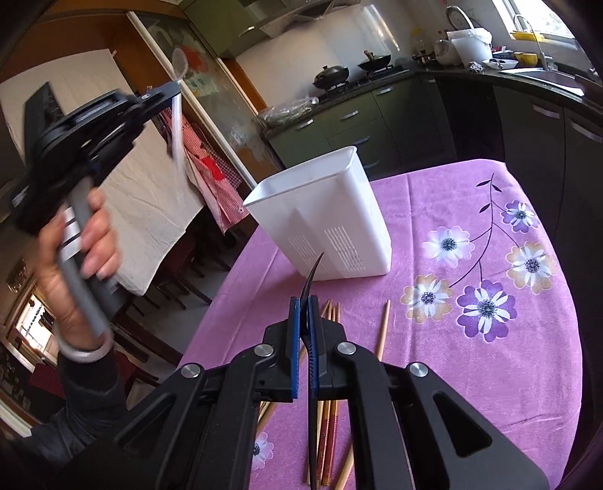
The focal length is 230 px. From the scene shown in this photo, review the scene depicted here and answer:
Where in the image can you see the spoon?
(176,124)

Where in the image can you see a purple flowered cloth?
(490, 377)

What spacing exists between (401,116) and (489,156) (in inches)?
30.97

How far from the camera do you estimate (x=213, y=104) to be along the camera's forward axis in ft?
3.905

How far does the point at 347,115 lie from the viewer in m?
1.471

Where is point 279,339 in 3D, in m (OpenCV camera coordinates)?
(-0.008, 0.037, 0.090)

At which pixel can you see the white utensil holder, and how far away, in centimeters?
[339,210], 23.2 centimeters

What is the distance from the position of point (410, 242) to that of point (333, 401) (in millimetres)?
230

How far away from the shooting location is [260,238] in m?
0.553

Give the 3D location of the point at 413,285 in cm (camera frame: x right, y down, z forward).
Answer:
(13.7, 4.4, 25.5)

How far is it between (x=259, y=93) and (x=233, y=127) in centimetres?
87.1

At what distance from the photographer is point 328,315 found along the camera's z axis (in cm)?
28.8

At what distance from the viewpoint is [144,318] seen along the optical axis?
94.83 inches

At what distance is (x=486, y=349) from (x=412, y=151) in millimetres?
1825

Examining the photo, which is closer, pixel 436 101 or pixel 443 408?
pixel 443 408

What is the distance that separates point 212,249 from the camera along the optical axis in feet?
7.234

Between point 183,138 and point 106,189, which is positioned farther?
point 183,138

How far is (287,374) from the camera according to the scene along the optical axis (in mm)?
72

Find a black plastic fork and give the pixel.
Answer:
(306,296)

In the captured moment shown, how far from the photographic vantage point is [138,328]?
3.908 ft

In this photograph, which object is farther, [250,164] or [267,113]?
[267,113]
